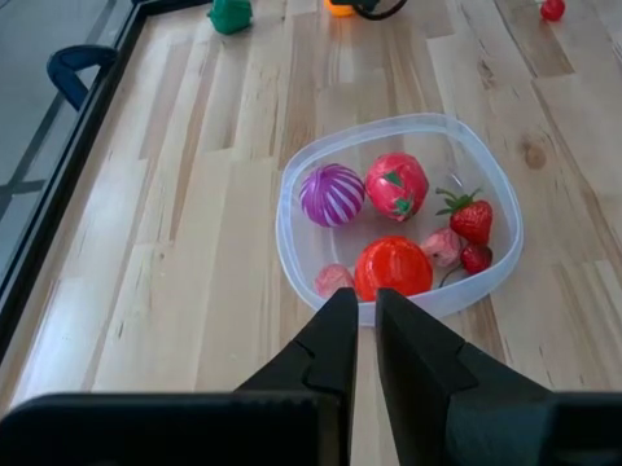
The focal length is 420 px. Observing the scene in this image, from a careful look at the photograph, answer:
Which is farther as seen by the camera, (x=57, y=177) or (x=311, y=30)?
(x=311, y=30)

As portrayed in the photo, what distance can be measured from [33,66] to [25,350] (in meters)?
2.95

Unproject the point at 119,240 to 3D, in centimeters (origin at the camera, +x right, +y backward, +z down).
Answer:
(-18.6, -42.0, 0.7)

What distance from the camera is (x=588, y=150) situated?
13.73 inches

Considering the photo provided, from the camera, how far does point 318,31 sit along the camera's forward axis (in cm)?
55.5

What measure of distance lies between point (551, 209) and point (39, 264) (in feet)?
1.54

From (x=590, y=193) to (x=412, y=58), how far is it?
25.0cm

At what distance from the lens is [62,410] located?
0.04m

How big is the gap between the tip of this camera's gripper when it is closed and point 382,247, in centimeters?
19.1

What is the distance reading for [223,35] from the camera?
0.60 metres

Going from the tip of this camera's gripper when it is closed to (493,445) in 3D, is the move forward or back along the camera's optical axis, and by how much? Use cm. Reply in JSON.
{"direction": "back", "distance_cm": 6.3}

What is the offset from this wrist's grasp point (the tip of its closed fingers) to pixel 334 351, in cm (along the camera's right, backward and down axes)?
(-1.2, 3.8, 0.0)

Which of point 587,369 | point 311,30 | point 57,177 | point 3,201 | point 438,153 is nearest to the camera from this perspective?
point 587,369

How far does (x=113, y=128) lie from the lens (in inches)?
20.90

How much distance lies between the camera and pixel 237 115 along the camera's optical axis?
0.49 metres

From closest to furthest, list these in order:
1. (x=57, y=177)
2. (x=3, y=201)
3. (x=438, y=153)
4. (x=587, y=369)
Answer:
1. (x=587, y=369)
2. (x=438, y=153)
3. (x=57, y=177)
4. (x=3, y=201)

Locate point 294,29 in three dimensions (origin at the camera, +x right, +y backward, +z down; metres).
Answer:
(-0.021, -0.569, -0.276)

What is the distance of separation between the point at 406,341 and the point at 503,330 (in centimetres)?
24.2

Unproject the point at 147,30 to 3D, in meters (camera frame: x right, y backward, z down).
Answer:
(-0.254, -0.666, -0.315)

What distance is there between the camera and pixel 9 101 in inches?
97.99

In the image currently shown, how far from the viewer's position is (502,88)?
416 millimetres

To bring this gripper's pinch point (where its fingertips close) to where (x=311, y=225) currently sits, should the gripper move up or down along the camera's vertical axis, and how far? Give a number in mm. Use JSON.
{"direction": "up", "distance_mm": 26}

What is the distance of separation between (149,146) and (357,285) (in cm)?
31.9

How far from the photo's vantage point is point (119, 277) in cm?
39.2

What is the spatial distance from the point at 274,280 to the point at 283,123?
194mm

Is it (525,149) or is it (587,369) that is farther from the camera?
(525,149)

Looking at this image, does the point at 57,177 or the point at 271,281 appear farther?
the point at 57,177
